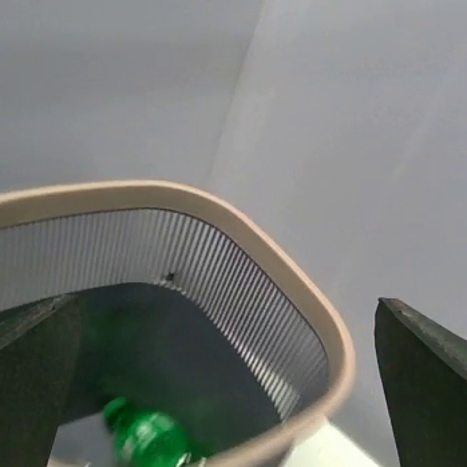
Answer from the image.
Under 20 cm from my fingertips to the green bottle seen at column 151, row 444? No
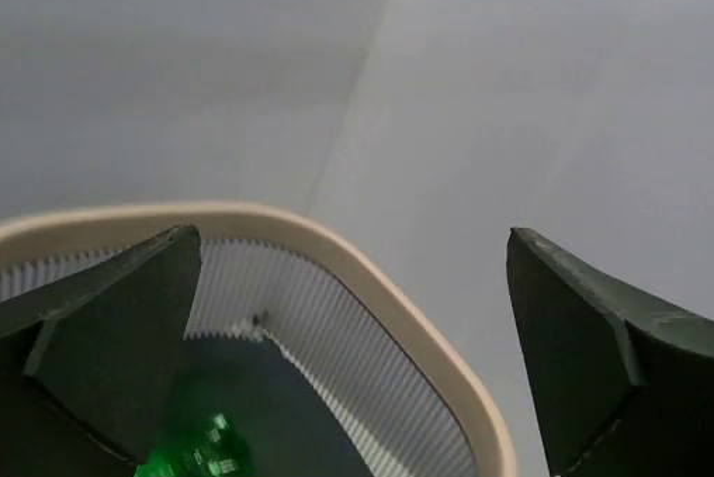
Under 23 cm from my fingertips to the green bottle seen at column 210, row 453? No
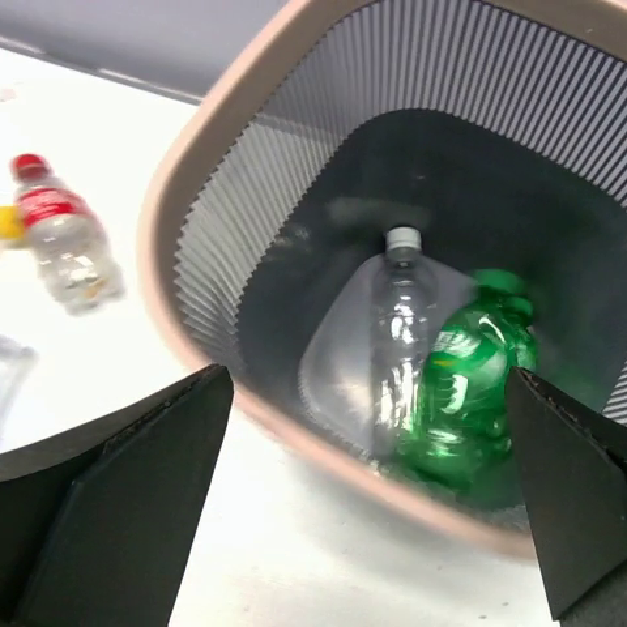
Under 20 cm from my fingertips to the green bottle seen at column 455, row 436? No
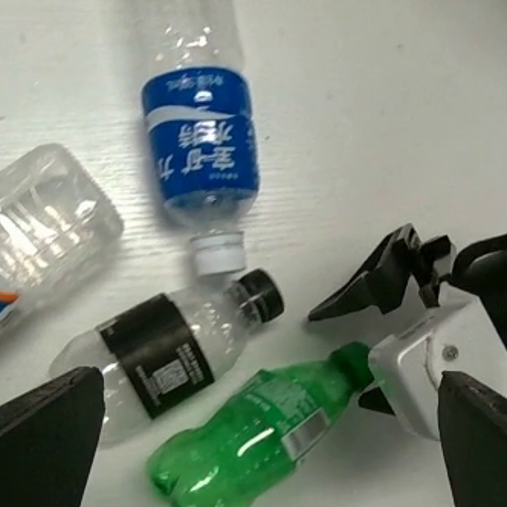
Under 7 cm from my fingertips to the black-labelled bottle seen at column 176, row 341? No
